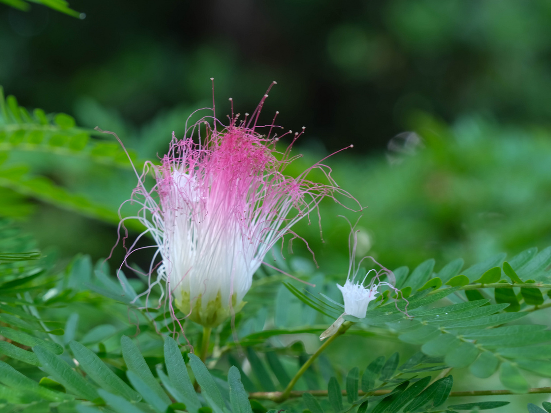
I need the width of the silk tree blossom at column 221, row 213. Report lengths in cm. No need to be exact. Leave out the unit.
4
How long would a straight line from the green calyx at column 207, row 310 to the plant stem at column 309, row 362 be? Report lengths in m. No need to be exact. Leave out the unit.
0.02
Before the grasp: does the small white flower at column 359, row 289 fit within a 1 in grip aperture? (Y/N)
Y
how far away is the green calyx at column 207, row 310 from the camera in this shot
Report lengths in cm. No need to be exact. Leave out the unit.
15
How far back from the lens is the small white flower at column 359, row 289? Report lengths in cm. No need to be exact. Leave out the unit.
14
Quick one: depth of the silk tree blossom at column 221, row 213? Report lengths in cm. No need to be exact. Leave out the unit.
16
